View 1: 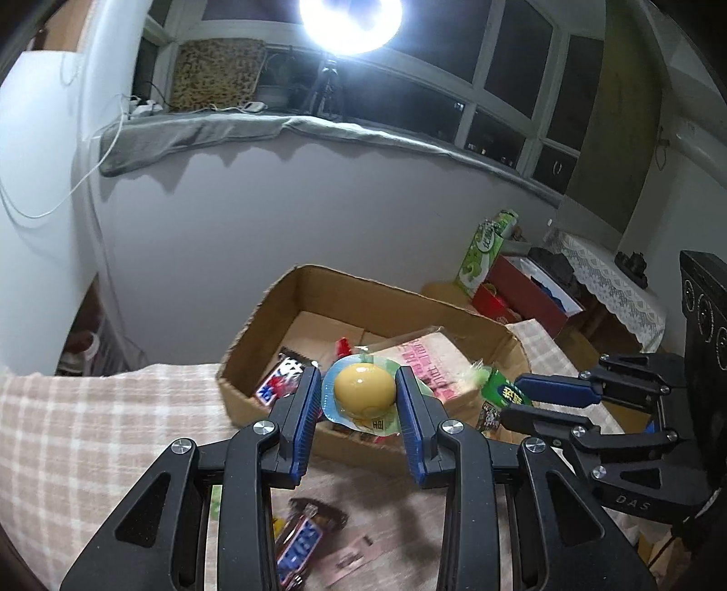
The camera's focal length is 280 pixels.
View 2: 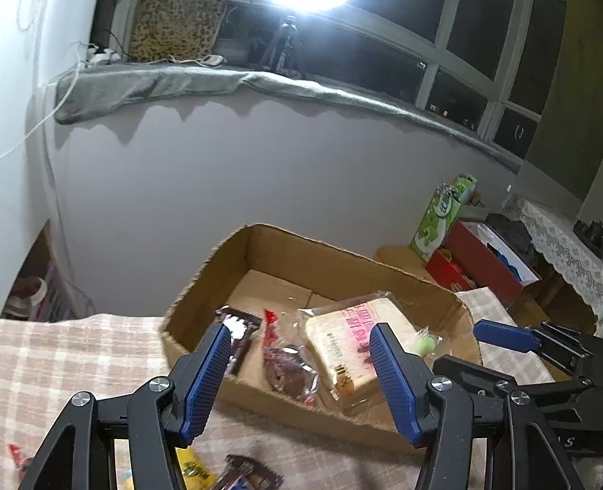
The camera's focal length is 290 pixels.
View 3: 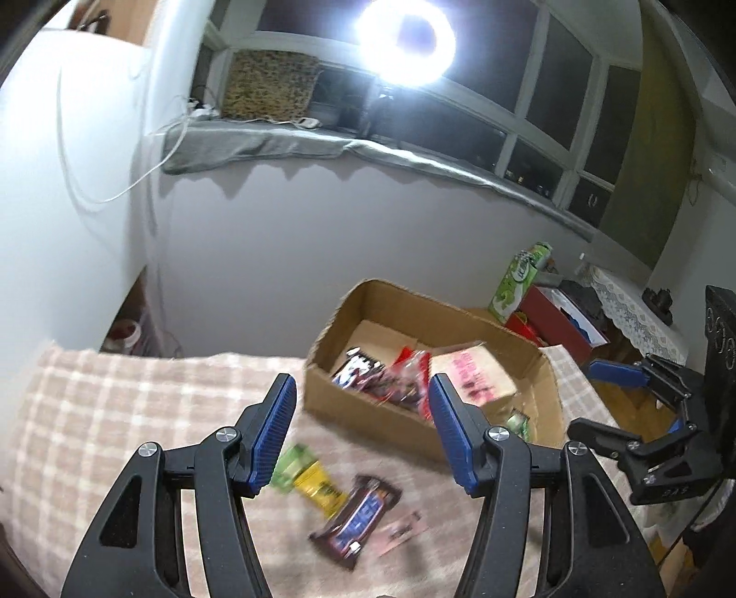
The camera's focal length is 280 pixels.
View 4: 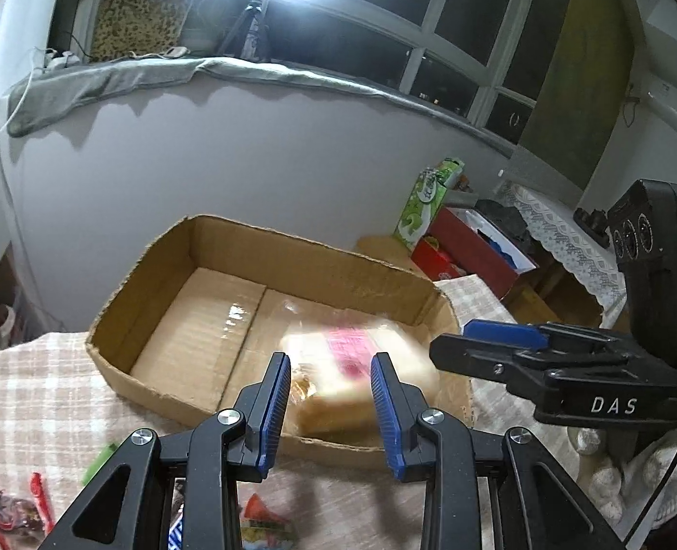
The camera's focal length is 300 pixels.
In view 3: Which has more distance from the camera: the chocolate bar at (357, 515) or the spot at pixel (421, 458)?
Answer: the spot at pixel (421, 458)
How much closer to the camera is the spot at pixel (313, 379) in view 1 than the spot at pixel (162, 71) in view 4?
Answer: 9.8 inches
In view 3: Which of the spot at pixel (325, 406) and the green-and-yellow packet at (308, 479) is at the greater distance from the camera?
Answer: the spot at pixel (325, 406)
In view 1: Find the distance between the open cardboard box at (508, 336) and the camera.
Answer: 11.1 inches
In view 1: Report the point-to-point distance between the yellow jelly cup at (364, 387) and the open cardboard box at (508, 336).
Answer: 9.6 inches
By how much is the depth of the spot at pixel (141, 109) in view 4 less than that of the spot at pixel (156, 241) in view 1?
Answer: 4.1 inches
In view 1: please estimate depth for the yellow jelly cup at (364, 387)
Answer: 4.1 inches
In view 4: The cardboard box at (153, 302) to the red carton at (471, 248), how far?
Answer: 29.4 inches
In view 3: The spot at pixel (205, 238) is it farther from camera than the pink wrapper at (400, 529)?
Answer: yep
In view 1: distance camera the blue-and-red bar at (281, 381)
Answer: 8.4 inches
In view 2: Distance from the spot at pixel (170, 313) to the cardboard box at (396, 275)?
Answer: 8.7 inches
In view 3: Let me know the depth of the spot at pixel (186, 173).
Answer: 18.2 inches
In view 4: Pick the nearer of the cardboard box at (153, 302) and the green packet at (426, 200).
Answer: the cardboard box
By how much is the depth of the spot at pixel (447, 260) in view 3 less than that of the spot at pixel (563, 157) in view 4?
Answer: 12.0 inches
